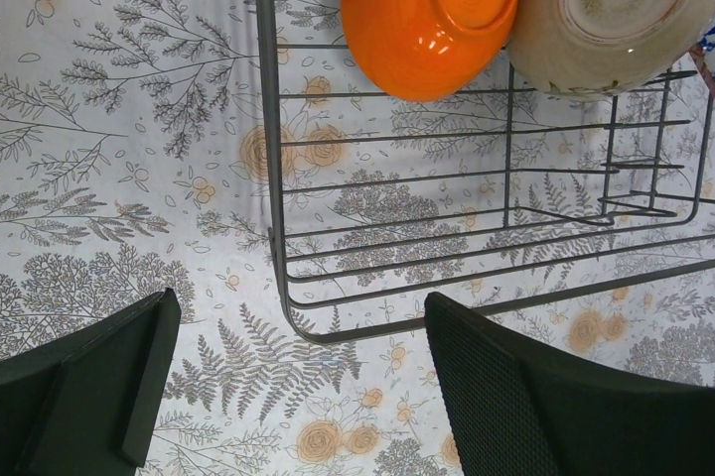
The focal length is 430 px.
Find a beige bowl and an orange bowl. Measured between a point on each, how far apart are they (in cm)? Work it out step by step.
Beige bowl: at (591, 47), depth ≈ 24.1 cm
Orange bowl: at (424, 44), depth ≈ 24.5 cm
Offset in the image plane ≈ 9.5 cm
Depth offset = 24.5 − 24.1 = 0.4 cm
Straight-line distance = √(offset in the image plane² + depth offset²) = √(9.5² + 0.4²) = 9.5 cm
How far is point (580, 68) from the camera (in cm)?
25.4
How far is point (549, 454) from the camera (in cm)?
7.3
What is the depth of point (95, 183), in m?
0.27
